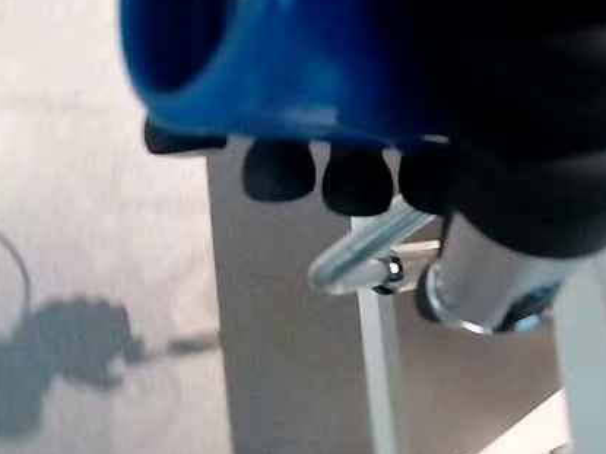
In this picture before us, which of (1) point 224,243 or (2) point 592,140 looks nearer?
(2) point 592,140

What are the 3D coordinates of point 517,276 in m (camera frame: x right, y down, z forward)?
(0.039, 0.009, 0.080)

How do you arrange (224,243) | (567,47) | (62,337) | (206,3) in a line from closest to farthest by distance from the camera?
(567,47), (206,3), (62,337), (224,243)

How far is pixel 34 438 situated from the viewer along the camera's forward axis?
1.332 ft

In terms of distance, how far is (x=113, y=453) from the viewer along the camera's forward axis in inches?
17.43

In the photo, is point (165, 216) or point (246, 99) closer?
point (246, 99)

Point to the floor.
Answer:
(13, 167)

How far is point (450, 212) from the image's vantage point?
0.081 metres

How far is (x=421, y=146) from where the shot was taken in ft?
0.277

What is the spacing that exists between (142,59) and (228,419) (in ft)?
1.694

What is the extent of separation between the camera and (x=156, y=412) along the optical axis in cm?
47.4

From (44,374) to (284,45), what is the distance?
0.452 m

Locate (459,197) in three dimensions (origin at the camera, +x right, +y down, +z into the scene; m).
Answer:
(0.027, -0.005, 0.077)

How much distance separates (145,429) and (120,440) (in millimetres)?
24

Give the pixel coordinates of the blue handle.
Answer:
(267, 16)

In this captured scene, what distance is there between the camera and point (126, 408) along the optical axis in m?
0.456

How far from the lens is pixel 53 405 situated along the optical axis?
0.419 m

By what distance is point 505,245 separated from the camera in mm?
75
